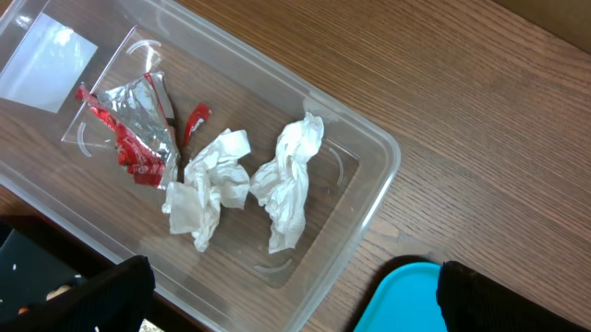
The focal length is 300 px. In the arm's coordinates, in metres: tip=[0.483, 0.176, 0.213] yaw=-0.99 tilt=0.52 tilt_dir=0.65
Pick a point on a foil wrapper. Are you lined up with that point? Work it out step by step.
Foil wrapper: pixel (132, 107)
Where the gripper would land: (302, 216)
Gap right in the picture: about -0.178 m
Gap up in the picture: about 0.107 m
Picture right, in the arm's axes = (cos(yaw), sin(yaw)) = (cos(-0.99), sin(-0.99)) = (0.549, -0.836)
Picture up, in the arm's axes = (-sin(yaw), cos(yaw)) = (0.836, 0.549)
Move = gap right * picture right + gap up * picture up = -0.178 * (0.549, -0.836) + 0.107 * (0.836, 0.549) = (-0.008, 0.208) m
Goal = tip + move = (0.483, 0.176) + (-0.008, 0.208) = (0.475, 0.384) m
Length of the move = sqrt((-0.008)^2 + 0.208^2) = 0.208 m
Lined up (within 0.02 m)? 0.208 >= 0.02, so no
